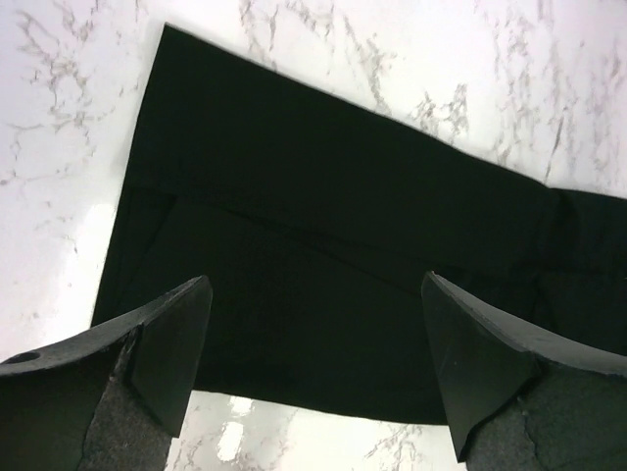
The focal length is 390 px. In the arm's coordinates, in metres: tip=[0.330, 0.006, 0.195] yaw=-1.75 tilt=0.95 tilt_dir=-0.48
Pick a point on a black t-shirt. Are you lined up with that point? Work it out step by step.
Black t-shirt: pixel (343, 245)
Where the gripper would land if it went straight down: (233, 262)
Gap right in the picture ~ 0.098 m
Gap up in the picture ~ 0.013 m
Picture right, in the arm's axes = (cos(yaw), sin(yaw)) = (cos(-1.75), sin(-1.75)) = (-0.178, -0.984)
Picture up, in the arm's axes = (-sin(yaw), cos(yaw)) = (0.984, -0.178)
Move = gap right * picture right + gap up * picture up = 0.098 * (-0.178, -0.984) + 0.013 * (0.984, -0.178) = (-0.005, -0.099) m
Goal = tip + move = (0.330, 0.006) + (-0.005, -0.099) = (0.325, -0.093) m
Distance to move = sqrt((-0.005)**2 + (-0.099)**2) = 0.099 m
Lined up (within 0.02 m)? 0.099 >= 0.02, so no
